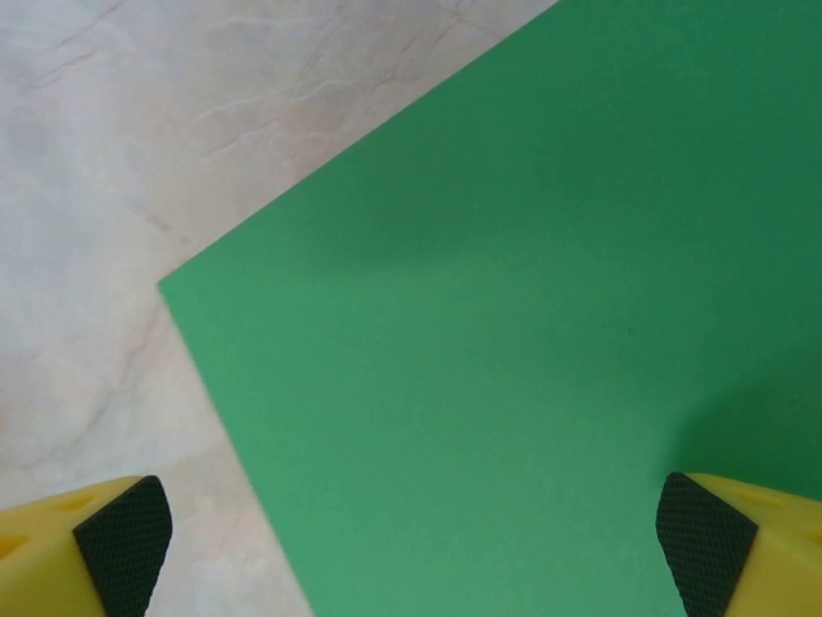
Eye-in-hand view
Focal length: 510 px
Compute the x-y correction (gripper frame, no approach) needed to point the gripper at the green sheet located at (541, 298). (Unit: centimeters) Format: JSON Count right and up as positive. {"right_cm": 2.6, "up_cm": 3.0}
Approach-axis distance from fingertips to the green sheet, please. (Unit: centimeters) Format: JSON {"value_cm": 2.5}
